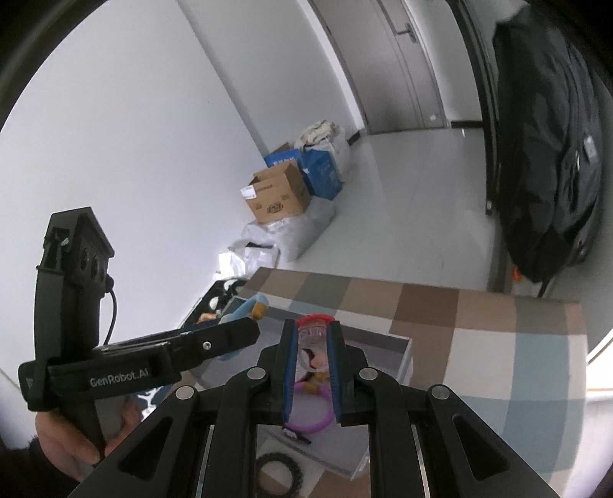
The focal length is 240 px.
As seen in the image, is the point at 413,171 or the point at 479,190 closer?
the point at 479,190

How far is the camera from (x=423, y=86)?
4.836 feet

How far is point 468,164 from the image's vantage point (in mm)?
1122

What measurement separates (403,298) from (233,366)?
7.95 inches

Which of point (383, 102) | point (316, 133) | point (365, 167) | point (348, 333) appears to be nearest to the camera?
point (348, 333)

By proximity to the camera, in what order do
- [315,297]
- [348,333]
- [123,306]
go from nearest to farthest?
[348,333] < [315,297] < [123,306]

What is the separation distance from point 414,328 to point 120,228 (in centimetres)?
100.2

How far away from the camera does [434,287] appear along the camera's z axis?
0.738 feet

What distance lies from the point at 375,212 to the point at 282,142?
0.76 meters

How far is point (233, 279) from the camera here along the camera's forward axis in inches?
41.74

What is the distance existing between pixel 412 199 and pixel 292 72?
1.28 meters

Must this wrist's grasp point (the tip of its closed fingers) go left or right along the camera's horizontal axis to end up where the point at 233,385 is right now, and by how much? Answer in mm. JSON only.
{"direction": "left", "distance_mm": 27}

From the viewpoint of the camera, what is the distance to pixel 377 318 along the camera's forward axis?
230mm

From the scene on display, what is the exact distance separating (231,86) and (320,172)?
2.392 feet

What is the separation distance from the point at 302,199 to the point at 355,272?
1.493ft

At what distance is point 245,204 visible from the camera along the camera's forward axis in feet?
3.83

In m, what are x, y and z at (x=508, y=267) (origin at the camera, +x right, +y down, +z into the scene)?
(0.645, 0.002, 0.580)

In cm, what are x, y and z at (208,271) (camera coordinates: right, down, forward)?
(-49.4, 2.1, 104.4)

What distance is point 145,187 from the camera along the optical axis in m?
0.74

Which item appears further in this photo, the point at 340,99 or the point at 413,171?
the point at 340,99

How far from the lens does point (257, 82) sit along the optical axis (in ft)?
3.56

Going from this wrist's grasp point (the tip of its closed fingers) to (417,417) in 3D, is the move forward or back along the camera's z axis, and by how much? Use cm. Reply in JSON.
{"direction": "back", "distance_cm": 7.0}

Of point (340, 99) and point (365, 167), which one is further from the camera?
point (340, 99)

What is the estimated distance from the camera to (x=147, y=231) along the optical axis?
0.79 meters

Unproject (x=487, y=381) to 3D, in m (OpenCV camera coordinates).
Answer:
(0.140, 0.092, 0.135)

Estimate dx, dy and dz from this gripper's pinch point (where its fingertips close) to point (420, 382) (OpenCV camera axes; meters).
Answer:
(0.088, 0.060, 0.035)

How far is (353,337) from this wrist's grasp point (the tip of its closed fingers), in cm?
5.4
